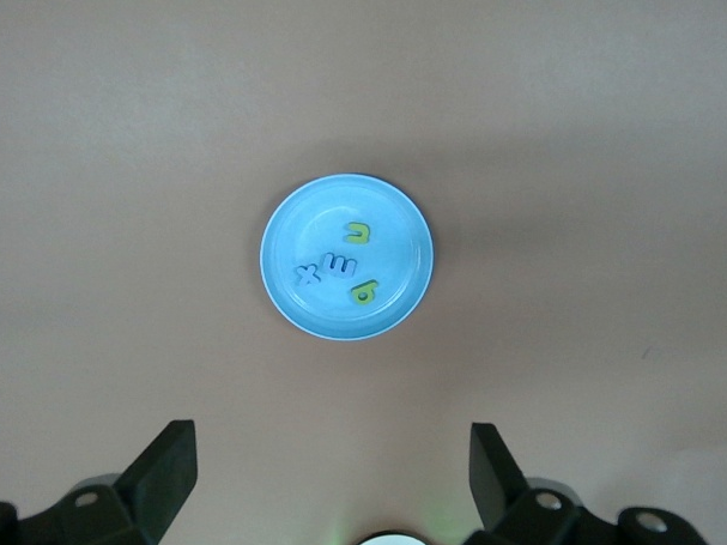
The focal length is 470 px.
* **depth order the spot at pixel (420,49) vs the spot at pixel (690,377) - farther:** the spot at pixel (690,377)
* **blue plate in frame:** yes
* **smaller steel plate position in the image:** not in view
